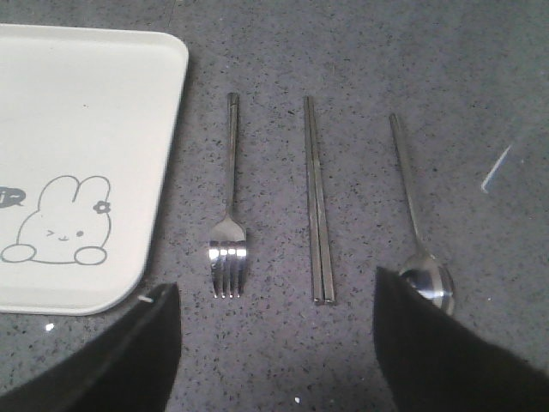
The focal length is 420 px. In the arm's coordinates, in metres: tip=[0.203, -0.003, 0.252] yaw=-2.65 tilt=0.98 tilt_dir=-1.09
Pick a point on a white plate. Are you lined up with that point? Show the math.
White plate: at (90, 96)
Where the gripper would land if lowered vertically: (283, 407)
Offset right in the image ≈ -0.155 m
Offset up in the image ≈ 0.237 m
Image right, in the arm's axes = (cos(yaw), sin(yaw)) = (cos(-2.65), sin(-2.65)) = (-0.882, -0.472)
Image up, in the arm's axes = (-sin(yaw), cos(yaw)) = (0.472, -0.882)
Move = offset right × image right + offset up × image up = -0.155 × (-0.882, -0.472) + 0.237 × (0.472, -0.882) = (0.249, -0.136) m
Target = tip + move = (0.203, -0.003) + (0.249, -0.136) = (0.452, -0.139) m
Distance to move = √(0.249² + (-0.136)²) = 0.284 m
Lined up (within 0.02 m)? 0.284 ≥ 0.02, so no
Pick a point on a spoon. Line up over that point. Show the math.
Spoon: at (424, 272)
Where the gripper would land if lowered vertically: (283, 407)
Offset right in the image ≈ 0.096 m
Offset up in the image ≈ 0.079 m
Image right, in the arm's axes = (cos(yaw), sin(yaw)) = (cos(-2.65), sin(-2.65)) = (-0.882, -0.472)
Image up, in the arm's axes = (-sin(yaw), cos(yaw)) = (0.472, -0.882)
Move = offset right × image right + offset up × image up = 0.096 × (-0.882, -0.472) + 0.079 × (0.472, -0.882) = (-0.047, -0.115) m
Target = tip + move = (0.203, -0.003) + (-0.047, -0.115) = (0.156, -0.118) m
Distance to move = √((-0.047)² + (-0.115)²) = 0.124 m
Lined up before moving (within 0.02 m)? 0.124 ≥ 0.02, so no
